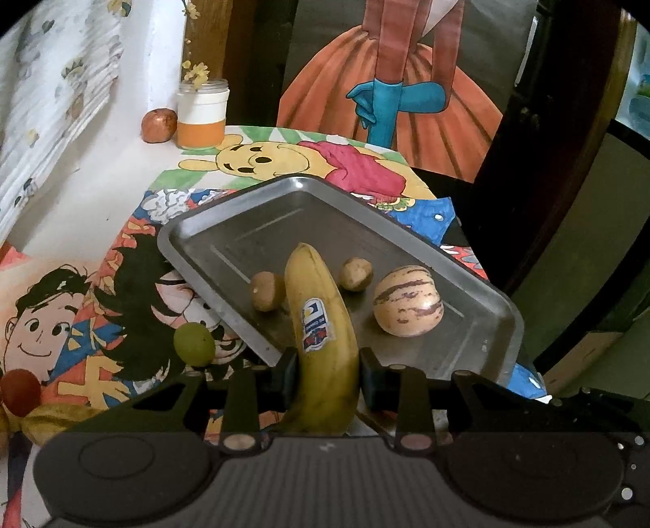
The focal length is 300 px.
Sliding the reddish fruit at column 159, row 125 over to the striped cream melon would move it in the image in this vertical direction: down.
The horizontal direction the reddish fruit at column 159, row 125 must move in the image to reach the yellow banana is right.
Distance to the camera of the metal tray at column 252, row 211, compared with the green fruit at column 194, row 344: farther.
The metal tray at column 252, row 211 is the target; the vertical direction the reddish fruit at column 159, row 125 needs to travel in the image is down.
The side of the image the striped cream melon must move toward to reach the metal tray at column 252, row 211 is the left.
